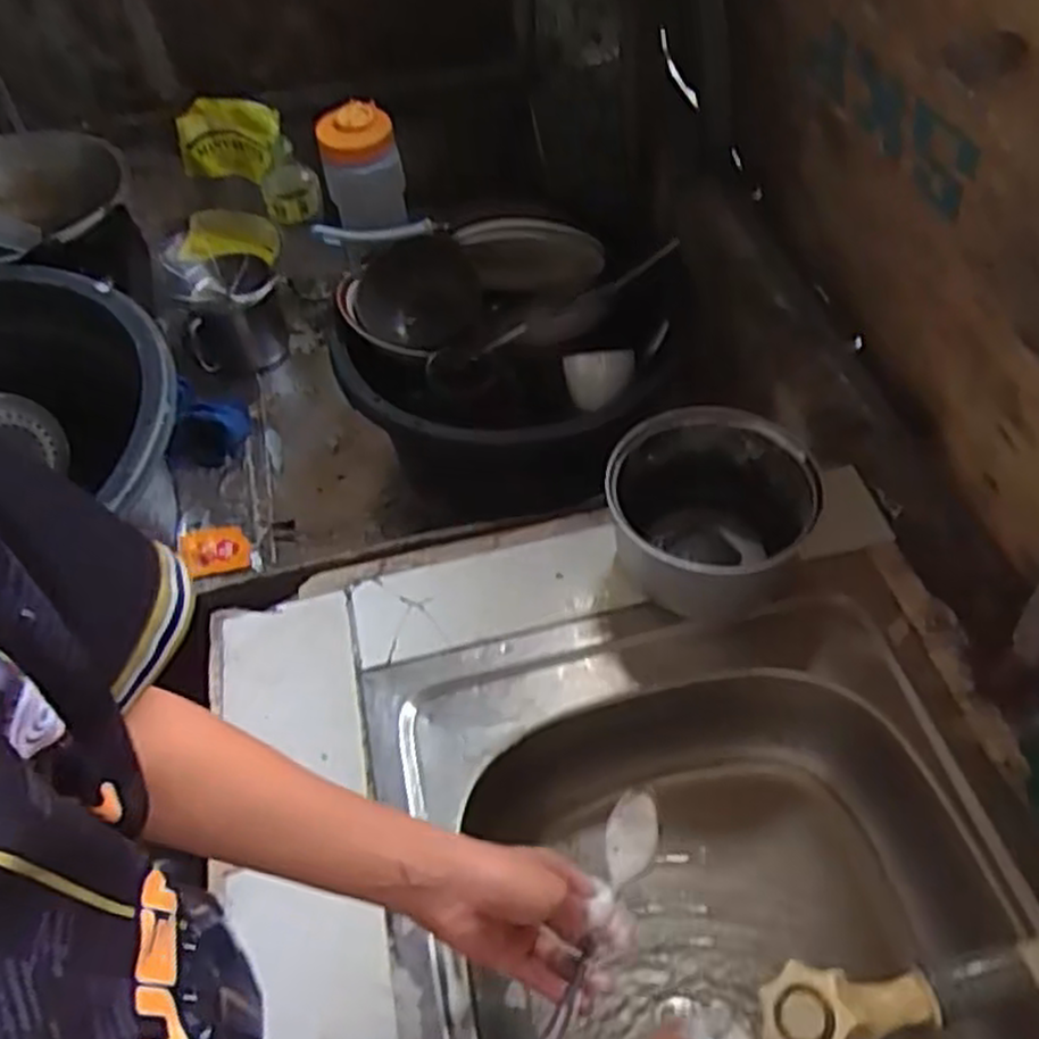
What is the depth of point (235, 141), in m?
1.33
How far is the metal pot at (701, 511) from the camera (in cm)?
75.8
